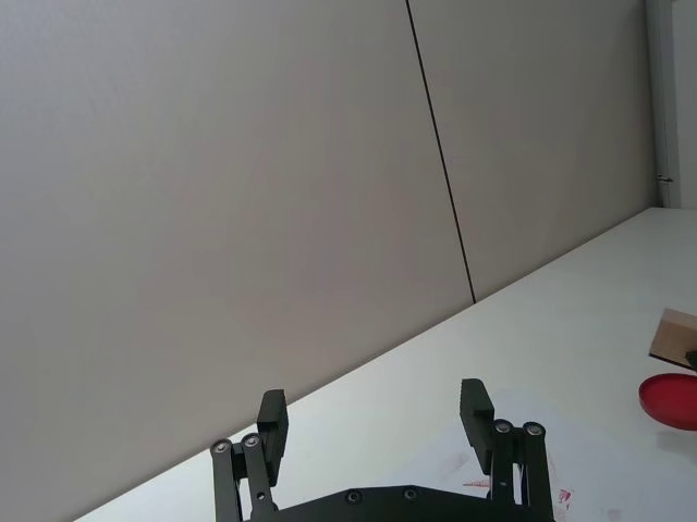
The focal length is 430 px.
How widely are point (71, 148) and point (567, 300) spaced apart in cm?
59.7

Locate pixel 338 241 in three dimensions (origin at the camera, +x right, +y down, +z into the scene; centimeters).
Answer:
(-1.5, -1.5, 52.3)

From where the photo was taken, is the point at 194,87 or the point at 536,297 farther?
the point at 536,297

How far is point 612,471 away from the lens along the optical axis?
1.058 ft

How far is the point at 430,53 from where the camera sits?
1.756 ft

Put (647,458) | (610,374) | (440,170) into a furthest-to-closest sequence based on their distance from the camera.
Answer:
(440,170) > (610,374) > (647,458)

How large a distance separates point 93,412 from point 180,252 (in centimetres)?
18.6

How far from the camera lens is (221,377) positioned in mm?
487

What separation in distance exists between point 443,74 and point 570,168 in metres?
0.276

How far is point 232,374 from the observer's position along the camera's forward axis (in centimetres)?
49.2

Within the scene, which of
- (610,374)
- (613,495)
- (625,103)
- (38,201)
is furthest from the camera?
(625,103)

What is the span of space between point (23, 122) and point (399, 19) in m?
0.407

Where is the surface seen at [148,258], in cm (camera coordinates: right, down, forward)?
(-20.6, 0.4, 43.5)

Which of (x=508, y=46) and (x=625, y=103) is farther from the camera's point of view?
(x=625, y=103)

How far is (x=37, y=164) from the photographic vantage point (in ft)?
1.258

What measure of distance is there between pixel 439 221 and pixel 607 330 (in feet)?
0.780

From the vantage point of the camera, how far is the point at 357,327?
21.81 inches

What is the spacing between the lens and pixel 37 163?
1.258 feet

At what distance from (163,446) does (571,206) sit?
0.670 metres

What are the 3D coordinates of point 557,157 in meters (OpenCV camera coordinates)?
(0.318, -0.150, 0.658)

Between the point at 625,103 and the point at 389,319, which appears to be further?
the point at 625,103

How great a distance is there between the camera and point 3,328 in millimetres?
393

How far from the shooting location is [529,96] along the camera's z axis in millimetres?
615
